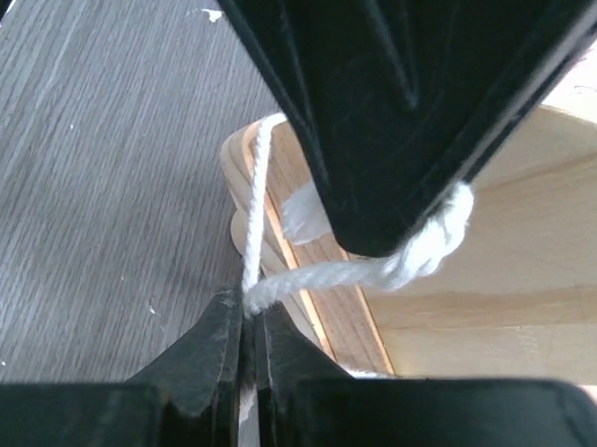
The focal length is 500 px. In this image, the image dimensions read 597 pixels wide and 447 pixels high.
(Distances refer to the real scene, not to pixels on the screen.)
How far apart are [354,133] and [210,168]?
215mm

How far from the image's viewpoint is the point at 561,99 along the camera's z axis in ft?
0.394

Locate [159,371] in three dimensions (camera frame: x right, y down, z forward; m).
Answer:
(-0.024, 0.025, 0.083)

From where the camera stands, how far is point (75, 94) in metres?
0.244

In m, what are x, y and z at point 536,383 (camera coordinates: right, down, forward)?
(0.017, 0.011, 0.037)

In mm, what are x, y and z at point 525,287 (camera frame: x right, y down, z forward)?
(59, 17, 134)

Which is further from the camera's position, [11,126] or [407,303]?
[11,126]

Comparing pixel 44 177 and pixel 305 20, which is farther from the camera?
pixel 44 177

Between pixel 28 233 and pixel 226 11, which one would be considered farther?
pixel 28 233

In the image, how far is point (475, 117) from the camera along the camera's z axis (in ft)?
0.231

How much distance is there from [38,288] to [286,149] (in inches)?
5.15

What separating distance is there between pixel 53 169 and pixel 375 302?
161 millimetres

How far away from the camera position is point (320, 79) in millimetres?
84

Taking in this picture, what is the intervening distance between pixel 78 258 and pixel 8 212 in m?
0.037

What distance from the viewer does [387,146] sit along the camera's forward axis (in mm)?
83

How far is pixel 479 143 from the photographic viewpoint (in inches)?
2.87

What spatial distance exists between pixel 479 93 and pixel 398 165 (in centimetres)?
1.9

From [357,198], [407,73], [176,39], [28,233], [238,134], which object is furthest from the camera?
[176,39]

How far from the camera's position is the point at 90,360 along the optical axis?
0.222 m

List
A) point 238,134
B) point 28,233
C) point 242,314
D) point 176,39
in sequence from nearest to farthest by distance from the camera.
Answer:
point 242,314 < point 238,134 < point 28,233 < point 176,39

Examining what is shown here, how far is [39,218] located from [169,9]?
15.1 cm

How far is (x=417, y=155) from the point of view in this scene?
3.16 inches

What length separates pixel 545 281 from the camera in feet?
0.427
